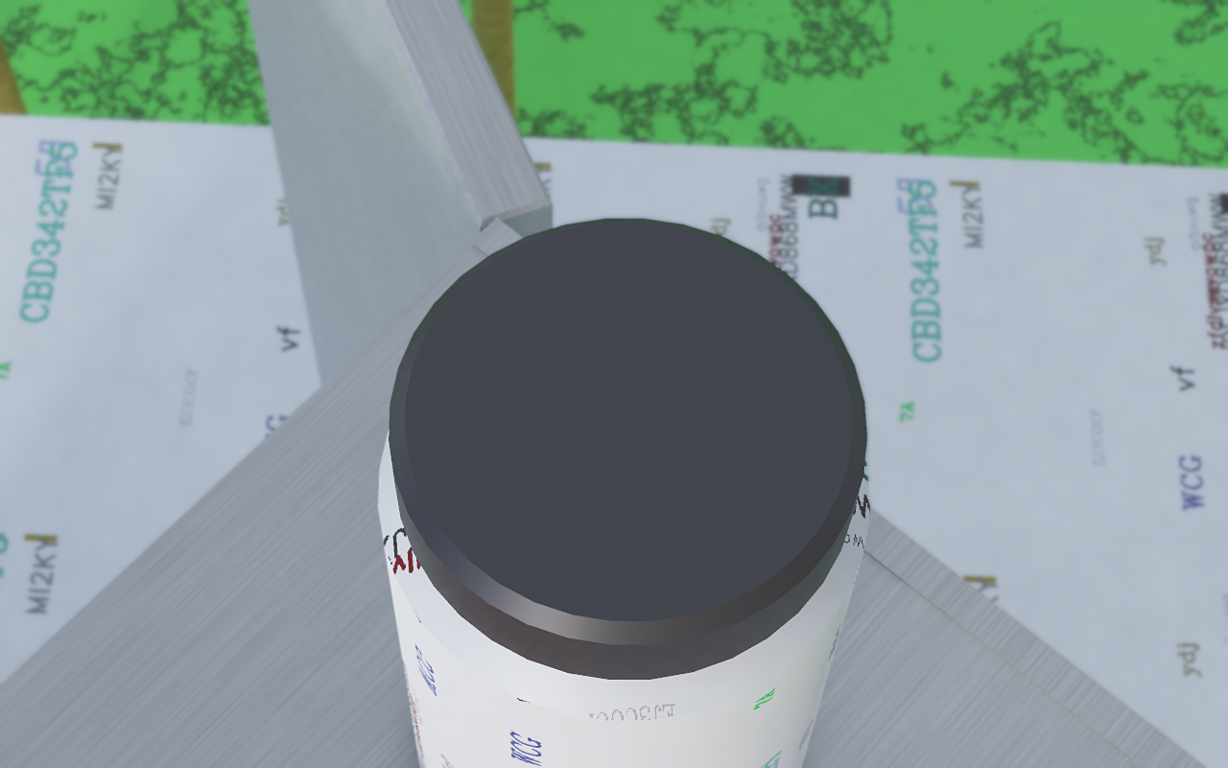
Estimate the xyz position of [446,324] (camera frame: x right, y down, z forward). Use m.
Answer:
(-0.020, -0.007, 0.276)

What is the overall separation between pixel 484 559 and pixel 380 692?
11.4 cm

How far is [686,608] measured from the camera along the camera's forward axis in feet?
0.853

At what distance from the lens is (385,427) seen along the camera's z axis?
39.3 cm

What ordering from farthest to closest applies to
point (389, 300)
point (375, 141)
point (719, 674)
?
1. point (389, 300)
2. point (375, 141)
3. point (719, 674)

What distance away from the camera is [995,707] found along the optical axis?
37.1 cm

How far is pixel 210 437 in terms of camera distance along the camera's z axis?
1070mm

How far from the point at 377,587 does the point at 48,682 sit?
0.178 ft

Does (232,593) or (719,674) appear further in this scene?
(232,593)

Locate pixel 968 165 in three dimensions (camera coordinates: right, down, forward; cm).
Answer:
(17.6, -10.8, 115.0)

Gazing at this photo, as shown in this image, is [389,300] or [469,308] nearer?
[469,308]

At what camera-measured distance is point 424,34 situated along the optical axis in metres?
0.431

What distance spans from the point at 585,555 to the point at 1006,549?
2.665ft

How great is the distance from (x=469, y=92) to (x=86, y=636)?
0.122 m

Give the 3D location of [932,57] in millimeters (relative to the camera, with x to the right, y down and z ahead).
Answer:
(278, -285, 2022)

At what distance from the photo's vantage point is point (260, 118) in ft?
6.486

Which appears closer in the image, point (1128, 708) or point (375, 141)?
point (1128, 708)

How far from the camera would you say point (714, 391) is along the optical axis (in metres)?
0.273

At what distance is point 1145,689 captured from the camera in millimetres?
1022

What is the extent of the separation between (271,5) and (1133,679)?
57.3 centimetres

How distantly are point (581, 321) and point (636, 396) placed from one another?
1.2 cm

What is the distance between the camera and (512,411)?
27.1 cm

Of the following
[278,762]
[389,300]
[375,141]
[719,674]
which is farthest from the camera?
[389,300]
